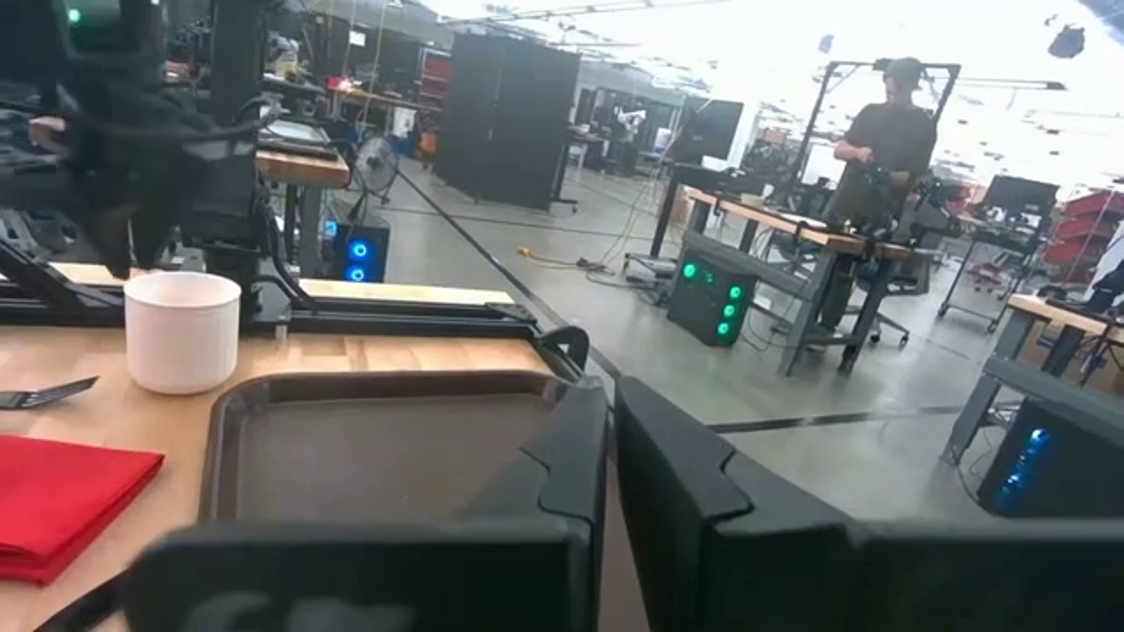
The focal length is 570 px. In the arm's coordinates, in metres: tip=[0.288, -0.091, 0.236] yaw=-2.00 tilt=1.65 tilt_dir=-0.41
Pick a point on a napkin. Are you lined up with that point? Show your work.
Napkin: pixel (72, 483)
Where the gripper would land if lowered straight down: below the image
Gap right in the image ≈ -0.289 m
Gap up in the image ≈ 0.222 m
Image right, in the arm's axes = (cos(yaw), sin(yaw)) = (cos(-2.00), sin(-2.00)) = (-0.416, -0.909)
Image up, in the arm's axes = (-sin(yaw), cos(yaw)) = (0.909, -0.416)
Move = gap right · image right + gap up · image up = -0.289 · (-0.416, -0.909) + 0.222 · (0.909, -0.416) = (0.322, 0.170) m
Goal = tip + move = (0.288, -0.091) + (0.322, 0.170) = (0.610, 0.079) m
Distance to move = √(0.322² + 0.170²) = 0.364 m
Lined up (within 0.02 m)? 0.364 ≥ 0.02, so no
